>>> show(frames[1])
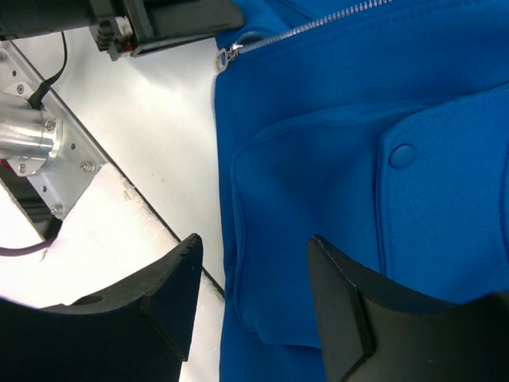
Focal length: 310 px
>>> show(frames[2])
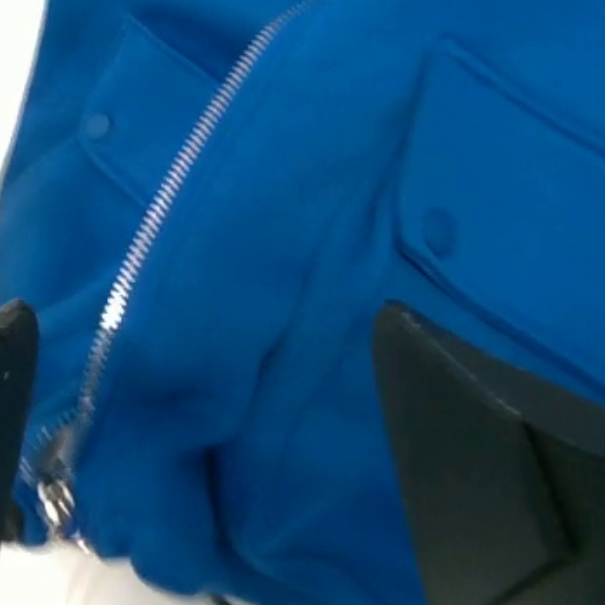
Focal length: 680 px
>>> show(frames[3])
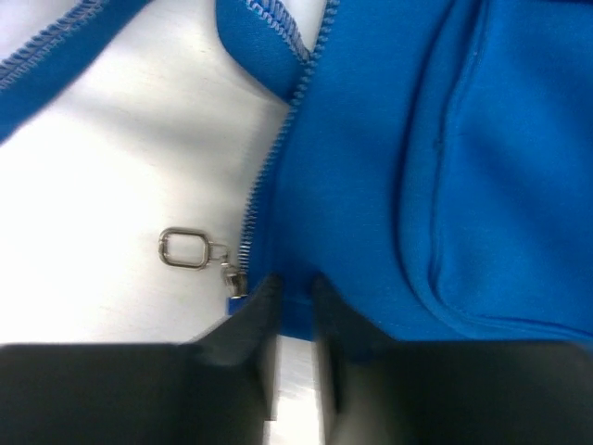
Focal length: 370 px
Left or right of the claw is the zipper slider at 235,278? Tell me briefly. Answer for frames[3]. Easy: left.
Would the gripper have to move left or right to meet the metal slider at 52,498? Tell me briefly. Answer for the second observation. Should be left.
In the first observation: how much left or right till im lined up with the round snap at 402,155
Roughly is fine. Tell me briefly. About 8 cm right, I think.
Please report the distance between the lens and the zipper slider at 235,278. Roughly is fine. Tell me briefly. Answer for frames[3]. 15 cm.
